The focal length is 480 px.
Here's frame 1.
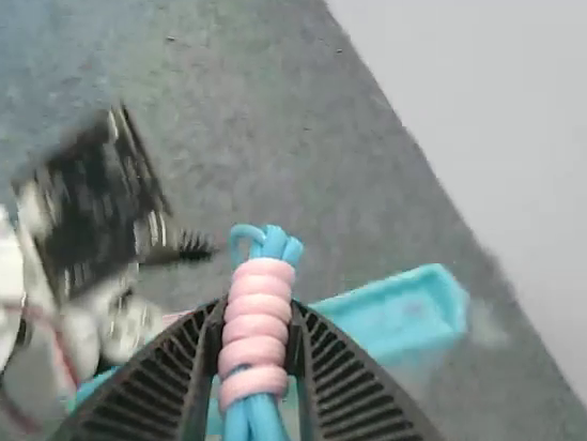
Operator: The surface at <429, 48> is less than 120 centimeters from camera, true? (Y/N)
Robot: Y
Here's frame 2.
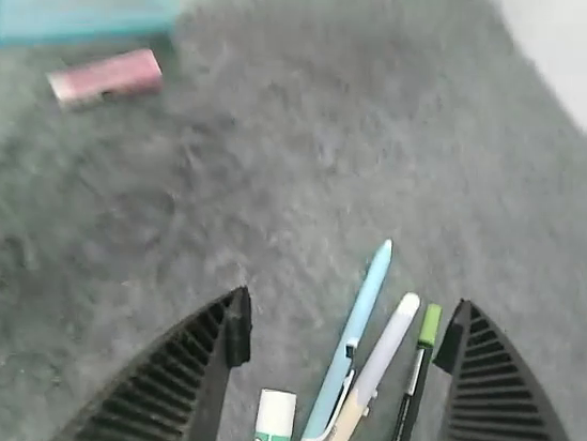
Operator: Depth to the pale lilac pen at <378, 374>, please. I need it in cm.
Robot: about 28.8 centimeters
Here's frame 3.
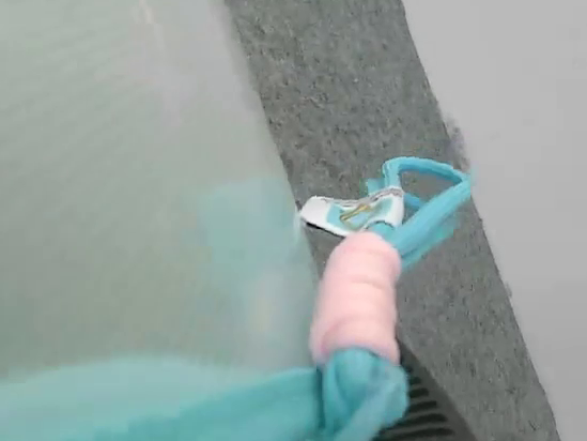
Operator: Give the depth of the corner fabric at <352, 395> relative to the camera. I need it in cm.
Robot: about 8.0 centimeters
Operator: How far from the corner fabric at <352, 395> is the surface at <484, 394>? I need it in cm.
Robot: about 35.7 centimeters
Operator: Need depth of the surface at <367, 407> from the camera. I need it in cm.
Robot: about 7.9 centimeters
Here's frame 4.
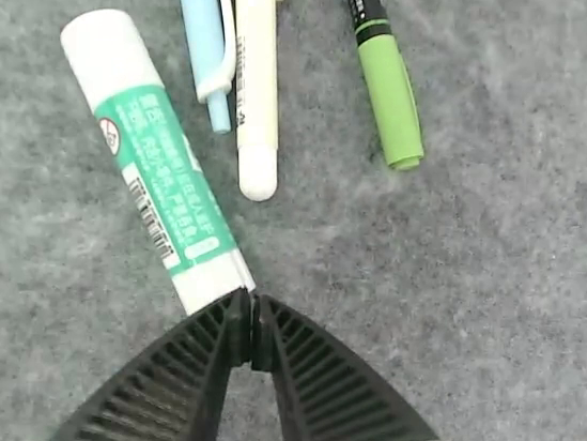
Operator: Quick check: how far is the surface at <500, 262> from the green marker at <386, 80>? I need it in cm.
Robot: about 7.1 centimeters
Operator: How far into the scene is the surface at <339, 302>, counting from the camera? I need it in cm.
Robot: about 14.8 centimeters
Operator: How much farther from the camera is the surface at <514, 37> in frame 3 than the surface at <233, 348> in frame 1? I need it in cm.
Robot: 32.4 centimeters
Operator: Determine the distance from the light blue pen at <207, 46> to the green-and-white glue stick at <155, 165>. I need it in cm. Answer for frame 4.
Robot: about 4.1 centimeters
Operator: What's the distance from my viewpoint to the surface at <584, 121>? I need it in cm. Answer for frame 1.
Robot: about 41.8 centimeters
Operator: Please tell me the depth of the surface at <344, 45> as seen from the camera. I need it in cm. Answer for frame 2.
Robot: about 35.9 centimeters
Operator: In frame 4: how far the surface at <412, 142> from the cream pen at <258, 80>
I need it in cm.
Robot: about 5.0 centimeters
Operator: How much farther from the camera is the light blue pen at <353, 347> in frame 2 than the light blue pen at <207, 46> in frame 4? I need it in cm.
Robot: 14.9 centimeters
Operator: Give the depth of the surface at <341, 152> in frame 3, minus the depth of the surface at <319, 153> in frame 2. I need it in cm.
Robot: 4.9 centimeters
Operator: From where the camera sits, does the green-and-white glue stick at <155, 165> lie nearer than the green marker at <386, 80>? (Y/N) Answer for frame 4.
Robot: Y
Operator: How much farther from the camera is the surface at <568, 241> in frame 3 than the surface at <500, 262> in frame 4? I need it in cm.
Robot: 28.5 centimeters
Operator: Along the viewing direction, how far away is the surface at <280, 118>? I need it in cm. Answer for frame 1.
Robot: about 50.8 centimeters
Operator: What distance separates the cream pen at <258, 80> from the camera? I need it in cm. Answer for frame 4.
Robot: about 14.3 centimeters
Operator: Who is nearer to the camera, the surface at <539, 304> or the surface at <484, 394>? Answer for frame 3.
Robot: the surface at <484, 394>
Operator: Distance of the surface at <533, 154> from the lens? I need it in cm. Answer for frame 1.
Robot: about 45.9 centimeters
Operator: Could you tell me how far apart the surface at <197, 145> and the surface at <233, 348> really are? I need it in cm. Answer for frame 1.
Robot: about 36.2 centimeters
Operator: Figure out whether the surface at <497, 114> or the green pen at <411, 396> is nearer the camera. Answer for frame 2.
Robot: the green pen at <411, 396>
